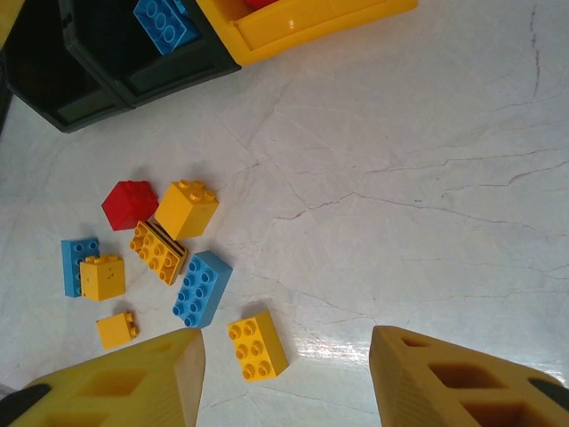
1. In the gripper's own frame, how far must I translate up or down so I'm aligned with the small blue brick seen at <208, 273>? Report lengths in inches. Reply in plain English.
Go 3.8 inches down.
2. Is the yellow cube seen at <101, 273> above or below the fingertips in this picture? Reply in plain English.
The yellow cube seen at <101, 273> appears above the fingertips in the picture.
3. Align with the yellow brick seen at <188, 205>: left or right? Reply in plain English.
Easy: left.
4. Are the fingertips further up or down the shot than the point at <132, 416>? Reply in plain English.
In the shot, the fingertips appear further up.
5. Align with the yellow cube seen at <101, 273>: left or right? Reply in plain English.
Easy: left.
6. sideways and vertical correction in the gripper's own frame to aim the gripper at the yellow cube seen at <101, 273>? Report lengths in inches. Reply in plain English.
Shift 7.4 inches left and 5.6 inches down.
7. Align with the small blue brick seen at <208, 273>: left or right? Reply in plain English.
Easy: left.
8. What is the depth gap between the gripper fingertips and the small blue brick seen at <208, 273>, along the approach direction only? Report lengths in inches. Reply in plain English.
About 6.6 inches along the axis.
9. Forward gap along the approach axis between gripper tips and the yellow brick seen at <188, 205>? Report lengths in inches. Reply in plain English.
7.3 inches ahead.
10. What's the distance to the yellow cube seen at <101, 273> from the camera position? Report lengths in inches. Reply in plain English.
I'd estimate 14.2 inches.
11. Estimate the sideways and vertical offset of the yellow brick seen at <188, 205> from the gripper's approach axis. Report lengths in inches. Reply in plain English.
Move 3.0 inches left and 1.7 inches down.
